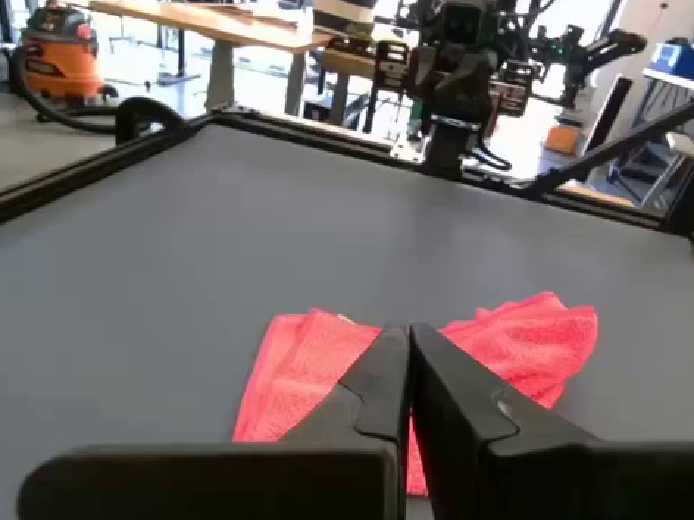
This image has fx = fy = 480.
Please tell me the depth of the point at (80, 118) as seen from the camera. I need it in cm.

About 258.8 centimeters.

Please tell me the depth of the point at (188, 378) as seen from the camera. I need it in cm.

About 29.7 centimeters.

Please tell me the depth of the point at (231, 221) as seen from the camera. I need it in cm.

About 48.4 centimeters.

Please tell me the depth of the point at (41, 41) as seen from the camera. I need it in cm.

About 248.0 centimeters.

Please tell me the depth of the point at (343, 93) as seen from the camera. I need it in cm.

About 186.6 centimeters.

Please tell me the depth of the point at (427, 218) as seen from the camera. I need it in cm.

About 57.4 centimeters.

